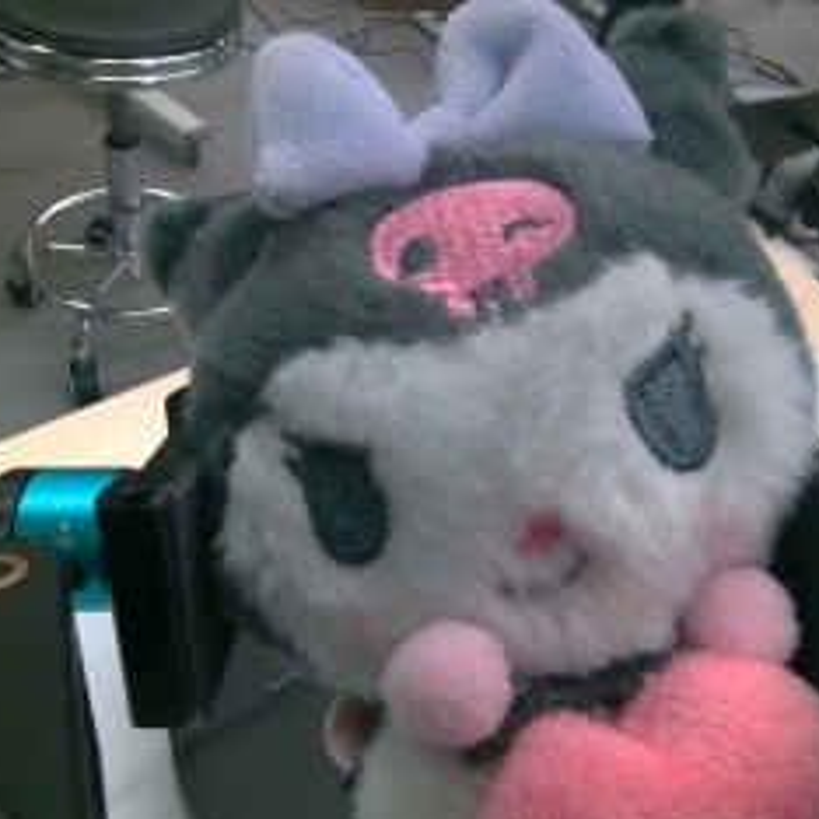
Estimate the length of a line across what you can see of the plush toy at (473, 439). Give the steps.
Actual size ≈ 6.4 cm
Opposite edges: (209, 469), (814, 401)
Size in pixels = √((814 − 209)² + (469 − 401)²) = 609 px
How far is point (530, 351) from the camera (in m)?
0.070
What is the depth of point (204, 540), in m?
0.084
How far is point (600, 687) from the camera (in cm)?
7.3
